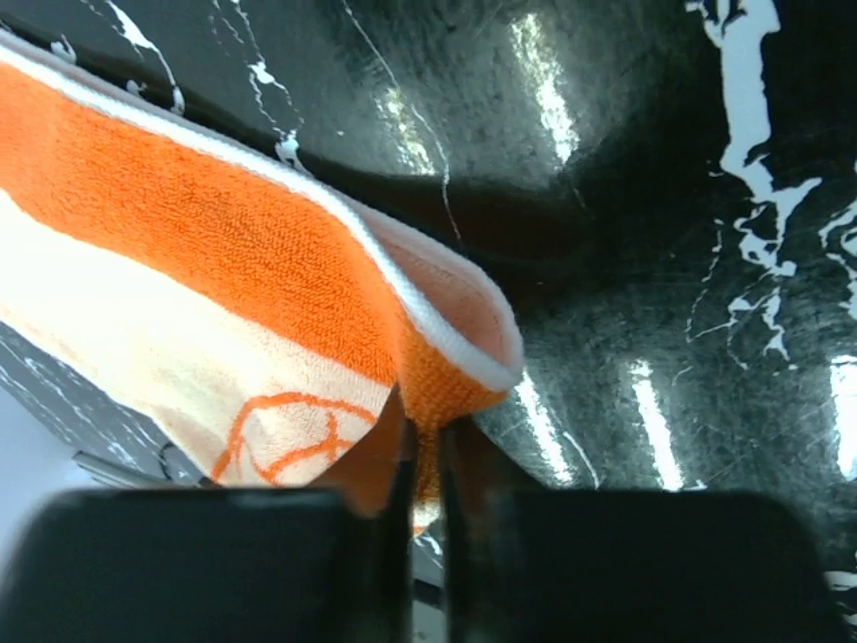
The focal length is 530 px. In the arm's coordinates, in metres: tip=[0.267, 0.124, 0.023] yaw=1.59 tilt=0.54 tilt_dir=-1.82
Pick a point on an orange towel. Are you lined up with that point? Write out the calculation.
Orange towel: at (239, 302)
Going straight down, the gripper lands at: (455, 358)
Offset right in the picture ~ -0.066 m
Offset up in the picture ~ 0.011 m
Picture right, in the arm's axes = (cos(yaw), sin(yaw)) = (cos(1.59), sin(1.59)) = (-0.019, 1.000)
Picture up, in the arm's axes = (-sin(yaw), cos(yaw)) = (-1.000, -0.019)
Move = offset right * picture right + offset up * picture up = -0.066 * (-0.019, 1.000) + 0.011 * (-1.000, -0.019) = (-0.010, -0.066) m
New position = tip + move = (0.267, 0.124) + (-0.010, -0.066) = (0.257, 0.058) m
Length of the move = sqrt((-0.010)**2 + (-0.066)**2) = 0.067 m
Lined up (within 0.02 m)? 0.067 >= 0.02, so no
